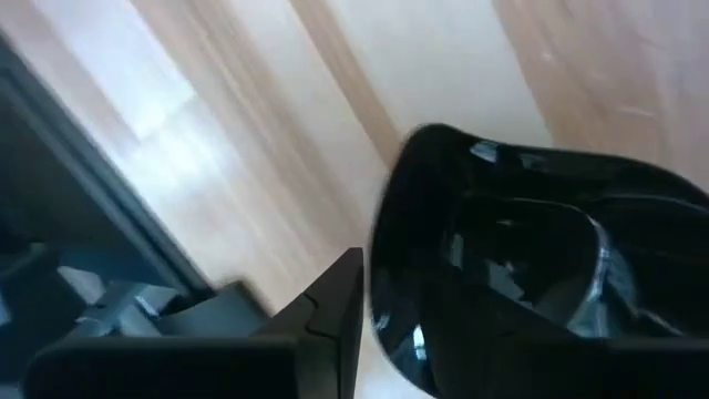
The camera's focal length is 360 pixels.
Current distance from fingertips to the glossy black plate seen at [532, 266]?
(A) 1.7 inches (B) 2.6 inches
(A)
